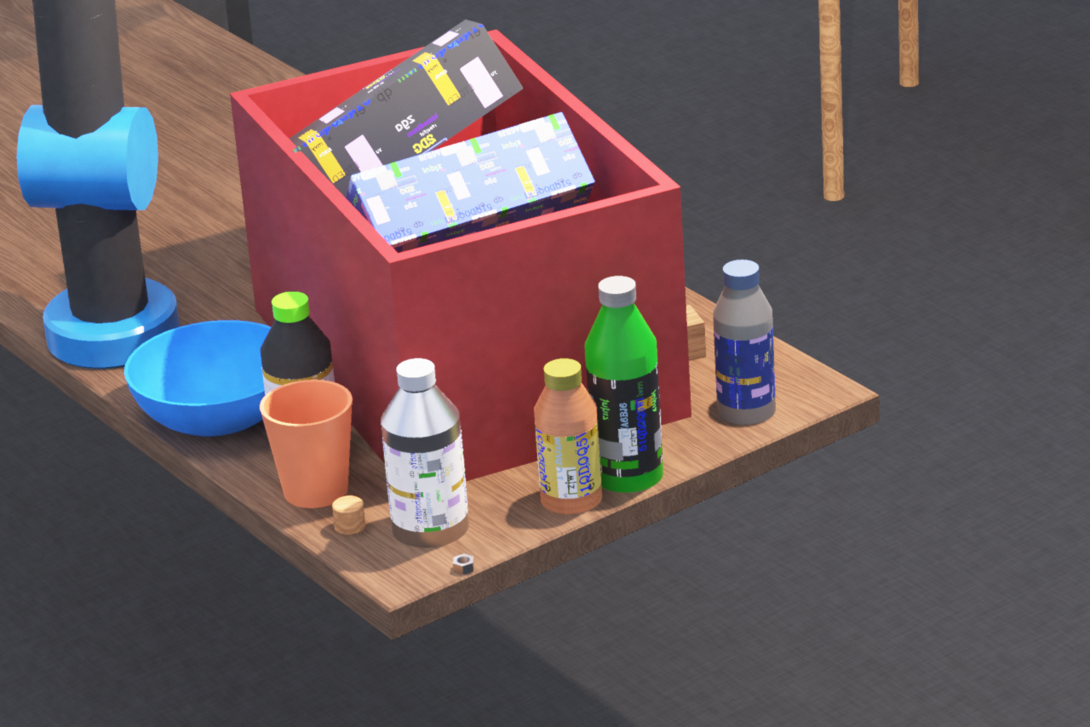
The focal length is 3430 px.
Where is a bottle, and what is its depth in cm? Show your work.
Position in the image: (743, 347)
Edge pixels: (740, 259), (747, 424)
Size in the image = sqrt((747 - 740)**2 + (424 - 259)**2) = 165 px
Physical size ~ 14.4 cm
Depth = focal length * physical size / size in the image = 3430 * 14.4 / 165 = 299.3 cm
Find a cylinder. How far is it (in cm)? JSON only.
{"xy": [348, 515], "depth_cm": 280.0}
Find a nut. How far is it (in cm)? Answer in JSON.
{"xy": [463, 563], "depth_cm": 274.4}
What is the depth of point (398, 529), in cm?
279.1
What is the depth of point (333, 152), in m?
2.95
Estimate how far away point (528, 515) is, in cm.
281.9
